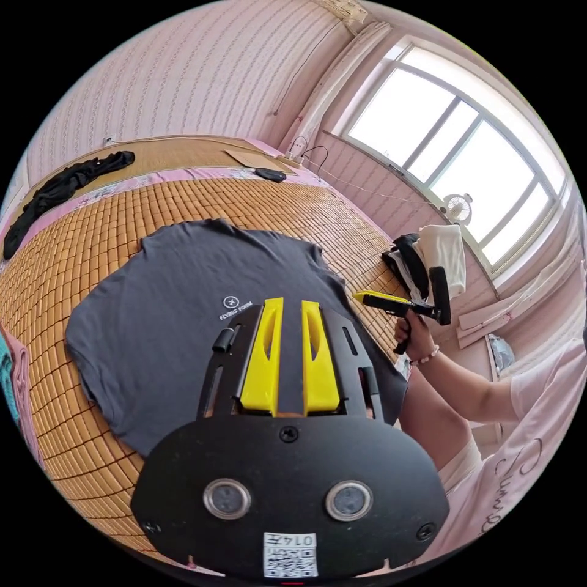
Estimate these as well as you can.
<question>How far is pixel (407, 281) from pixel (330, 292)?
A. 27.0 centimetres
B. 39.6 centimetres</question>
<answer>B</answer>
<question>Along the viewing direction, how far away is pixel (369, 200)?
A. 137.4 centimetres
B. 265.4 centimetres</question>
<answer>A</answer>
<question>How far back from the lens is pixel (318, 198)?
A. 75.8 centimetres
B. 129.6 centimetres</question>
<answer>A</answer>
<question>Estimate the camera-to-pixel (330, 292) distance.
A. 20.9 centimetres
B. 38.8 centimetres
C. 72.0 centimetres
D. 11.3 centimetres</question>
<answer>B</answer>
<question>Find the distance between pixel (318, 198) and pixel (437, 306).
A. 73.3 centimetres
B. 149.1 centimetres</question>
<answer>A</answer>
